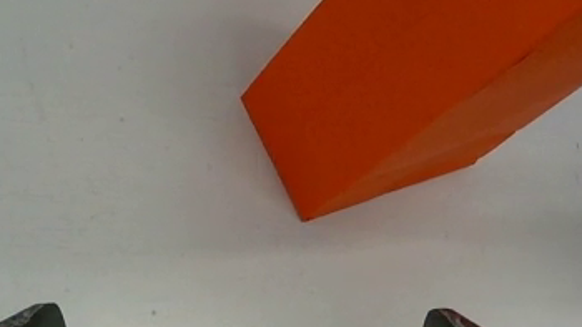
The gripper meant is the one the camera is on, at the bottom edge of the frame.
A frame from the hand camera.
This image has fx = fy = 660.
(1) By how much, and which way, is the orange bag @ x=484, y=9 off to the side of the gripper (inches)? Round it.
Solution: right 4
